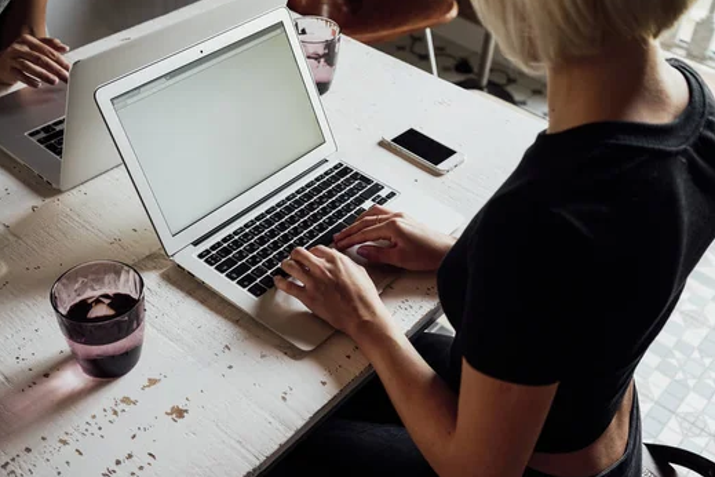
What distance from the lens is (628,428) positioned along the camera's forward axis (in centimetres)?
107

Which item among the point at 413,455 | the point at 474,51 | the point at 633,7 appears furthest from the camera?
the point at 474,51

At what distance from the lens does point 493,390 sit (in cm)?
80

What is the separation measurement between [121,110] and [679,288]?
698 mm

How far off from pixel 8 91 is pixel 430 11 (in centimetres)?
144

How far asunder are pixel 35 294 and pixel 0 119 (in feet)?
1.38

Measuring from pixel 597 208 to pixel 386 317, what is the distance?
344mm

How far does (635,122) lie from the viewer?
79cm

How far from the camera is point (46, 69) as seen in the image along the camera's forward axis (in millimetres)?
1385

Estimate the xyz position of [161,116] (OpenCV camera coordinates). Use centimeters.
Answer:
(-25, -16, 107)

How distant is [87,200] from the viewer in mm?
1209

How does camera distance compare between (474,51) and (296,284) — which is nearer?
(296,284)

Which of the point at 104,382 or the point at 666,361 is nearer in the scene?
the point at 104,382

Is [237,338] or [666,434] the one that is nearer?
[237,338]

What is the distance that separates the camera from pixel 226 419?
92cm

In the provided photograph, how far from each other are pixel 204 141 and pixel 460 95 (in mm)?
560

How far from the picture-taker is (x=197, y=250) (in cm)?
111

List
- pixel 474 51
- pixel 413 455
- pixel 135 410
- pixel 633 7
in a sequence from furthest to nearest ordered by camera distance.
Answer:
pixel 474 51 → pixel 413 455 → pixel 135 410 → pixel 633 7

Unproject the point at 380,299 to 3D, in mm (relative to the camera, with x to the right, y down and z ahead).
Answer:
(30, 80, 1070)

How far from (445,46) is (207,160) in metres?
2.44

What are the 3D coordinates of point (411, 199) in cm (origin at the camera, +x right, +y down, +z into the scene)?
(8, -6, 125)

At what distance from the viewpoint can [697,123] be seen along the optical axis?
0.84 m

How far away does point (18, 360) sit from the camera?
3.17ft
